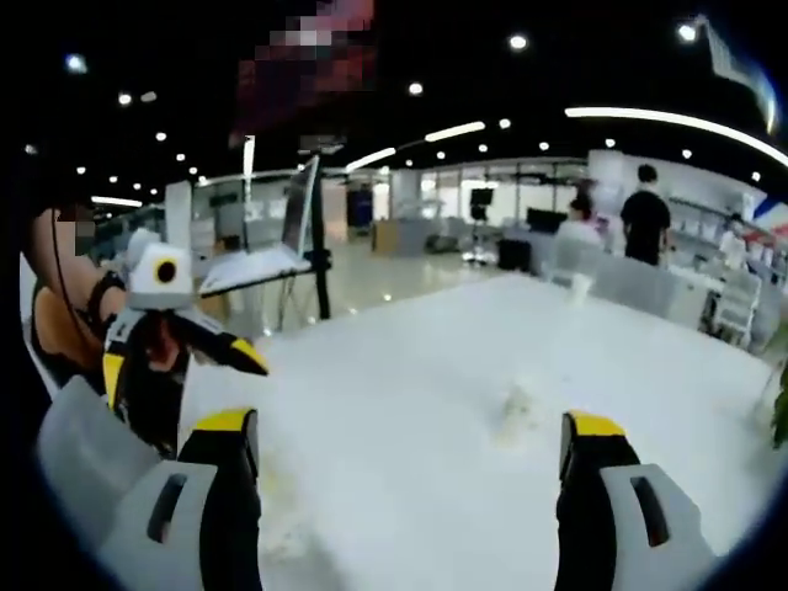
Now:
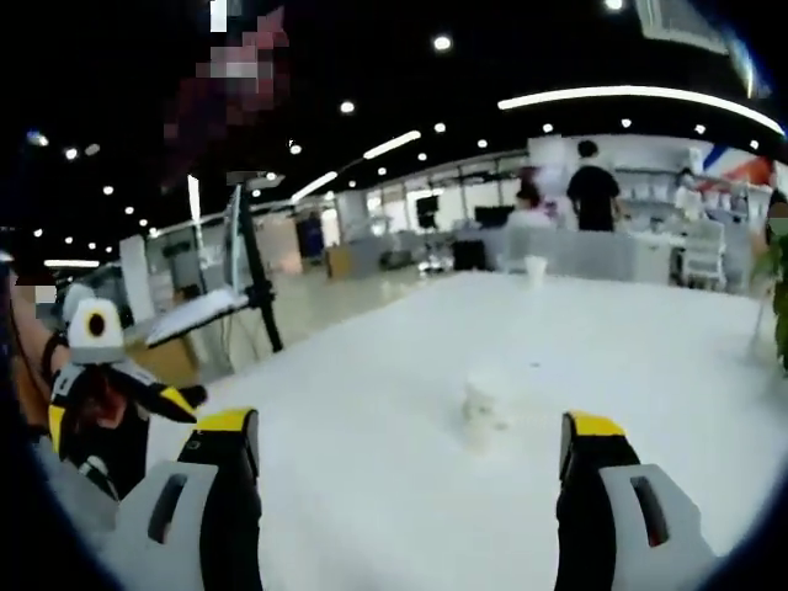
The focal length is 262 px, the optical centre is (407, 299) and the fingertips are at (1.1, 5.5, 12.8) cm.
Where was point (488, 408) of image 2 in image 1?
[525, 411]
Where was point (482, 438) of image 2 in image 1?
[509, 439]
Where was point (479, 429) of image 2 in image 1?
[511, 429]
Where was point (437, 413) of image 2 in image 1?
[474, 408]
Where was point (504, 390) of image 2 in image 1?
[539, 397]
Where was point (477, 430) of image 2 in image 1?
[509, 431]
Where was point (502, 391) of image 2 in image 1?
[537, 398]
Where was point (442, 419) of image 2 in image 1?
[475, 416]
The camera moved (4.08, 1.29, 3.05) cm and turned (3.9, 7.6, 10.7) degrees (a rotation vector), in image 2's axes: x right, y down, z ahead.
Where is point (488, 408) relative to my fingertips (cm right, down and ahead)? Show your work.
Same point in image 1: (525, 411)
Lens distortion: too large to triangulate
Estimated depth: about 22.3 cm
Right of the camera: about 7.6 cm
Down from the camera: about 10.2 cm
From the fingertips = (right, down, depth) - fingertips = (7.6, 10.2, 22.3) - (1.1, 5.5, 12.8) = (6.5, 4.7, 9.5) cm
Between the fingers? no
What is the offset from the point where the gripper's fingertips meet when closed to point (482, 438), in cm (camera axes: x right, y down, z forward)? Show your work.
Same point in image 1: (509, 439)
Lens distortion: too large to triangulate
Estimated depth: about 25.2 cm
Right of the camera: about 8.2 cm
Down from the camera: about 15.4 cm
From the fingertips = (right, down, depth) - fingertips = (8.2, 15.4, 25.2) - (1.1, 5.5, 12.8) = (7.1, 9.9, 12.4) cm
Between the fingers? no
